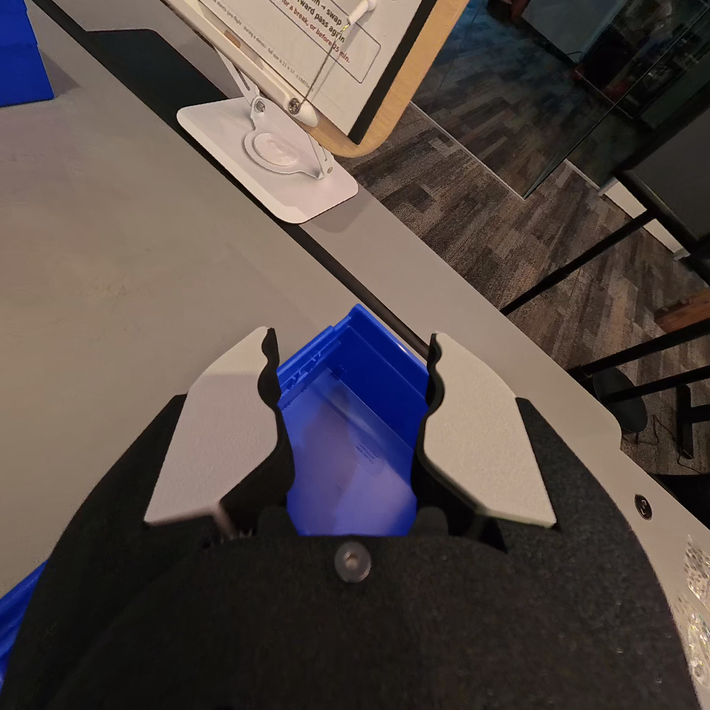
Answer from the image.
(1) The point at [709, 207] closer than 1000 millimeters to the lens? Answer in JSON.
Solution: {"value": true}
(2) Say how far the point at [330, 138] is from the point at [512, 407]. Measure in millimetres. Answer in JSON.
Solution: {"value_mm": 303}
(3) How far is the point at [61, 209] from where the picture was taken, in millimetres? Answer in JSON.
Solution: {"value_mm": 294}
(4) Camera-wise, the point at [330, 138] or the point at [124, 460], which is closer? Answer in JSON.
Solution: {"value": "point at [124, 460]"}
